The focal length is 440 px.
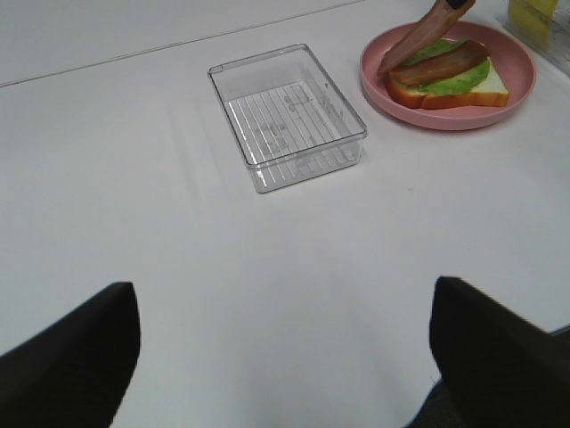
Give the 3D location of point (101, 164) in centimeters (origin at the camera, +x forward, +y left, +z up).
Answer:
(52.0, 21.4, 3.5)

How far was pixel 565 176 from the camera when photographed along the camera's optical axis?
460mm

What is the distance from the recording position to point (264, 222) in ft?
1.47

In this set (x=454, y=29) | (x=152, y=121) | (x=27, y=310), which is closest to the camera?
(x=27, y=310)

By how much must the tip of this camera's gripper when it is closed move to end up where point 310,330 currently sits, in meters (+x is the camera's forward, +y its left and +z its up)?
(0.250, -0.023, -0.082)

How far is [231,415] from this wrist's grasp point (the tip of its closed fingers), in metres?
0.25

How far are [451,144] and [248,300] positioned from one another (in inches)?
11.37

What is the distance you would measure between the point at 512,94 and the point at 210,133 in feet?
1.20

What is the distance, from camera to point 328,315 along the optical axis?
1.241 feet

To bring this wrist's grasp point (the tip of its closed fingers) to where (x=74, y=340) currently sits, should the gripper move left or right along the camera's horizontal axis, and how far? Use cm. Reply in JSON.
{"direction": "left", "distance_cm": 4.1}

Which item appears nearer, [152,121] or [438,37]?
[438,37]

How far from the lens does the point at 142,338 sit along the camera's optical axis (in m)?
0.38

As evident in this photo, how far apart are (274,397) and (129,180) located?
288 mm

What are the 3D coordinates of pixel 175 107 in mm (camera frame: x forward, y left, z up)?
(580, 143, 115)

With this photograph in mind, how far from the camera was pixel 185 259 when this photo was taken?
426 millimetres

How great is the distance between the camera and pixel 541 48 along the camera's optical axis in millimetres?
596

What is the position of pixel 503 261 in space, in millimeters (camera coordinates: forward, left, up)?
(401, -199, -61)

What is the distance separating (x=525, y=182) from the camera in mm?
458

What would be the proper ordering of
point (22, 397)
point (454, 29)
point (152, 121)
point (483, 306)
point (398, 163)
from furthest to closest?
point (454, 29) > point (152, 121) > point (398, 163) > point (483, 306) > point (22, 397)

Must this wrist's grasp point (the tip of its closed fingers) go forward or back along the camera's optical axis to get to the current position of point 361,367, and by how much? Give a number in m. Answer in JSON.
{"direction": "forward", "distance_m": 0.227}

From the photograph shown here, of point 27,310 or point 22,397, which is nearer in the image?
point 22,397

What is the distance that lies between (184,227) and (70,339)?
1.211ft

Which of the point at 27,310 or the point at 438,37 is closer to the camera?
the point at 27,310

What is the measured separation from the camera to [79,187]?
19.57 inches

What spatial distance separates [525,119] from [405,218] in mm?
212

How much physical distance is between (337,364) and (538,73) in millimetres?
465

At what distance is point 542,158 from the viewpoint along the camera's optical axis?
0.48 metres
